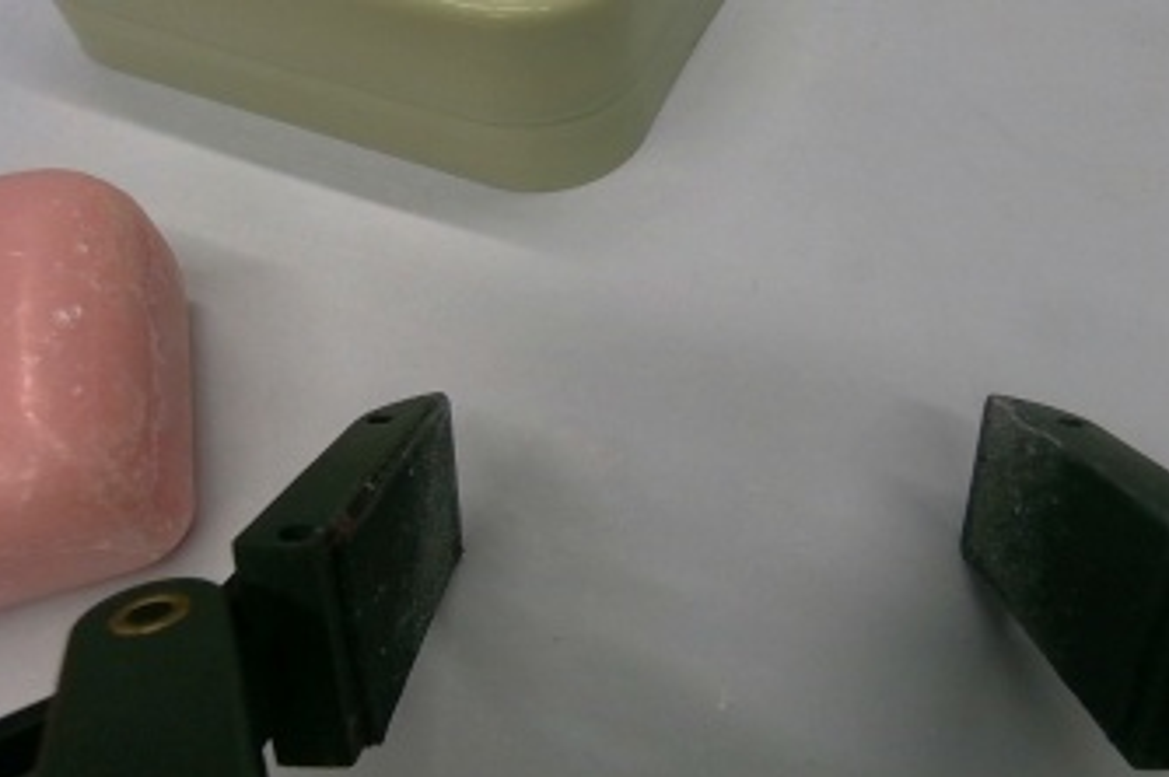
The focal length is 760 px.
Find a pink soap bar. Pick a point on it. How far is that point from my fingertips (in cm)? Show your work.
Where the fingertips would meet: at (710, 464), depth ≈ 11.2 cm
Pink soap bar: at (50, 365), depth ≈ 8.6 cm
Forward = object depth - fingertip depth = 8.6 - 11.2 = -2.6 cm
Right of the fingertips ≈ -7.7 cm
Down from the fingertips ≈ -1.3 cm
Straight-line distance = √(forward² + right² + down²) = √((-2.6)² + (-7.7)² + (-1.3)²) = 8.2 cm
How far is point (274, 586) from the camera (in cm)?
6.1
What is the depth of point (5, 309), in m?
0.088
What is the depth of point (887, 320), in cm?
12.3
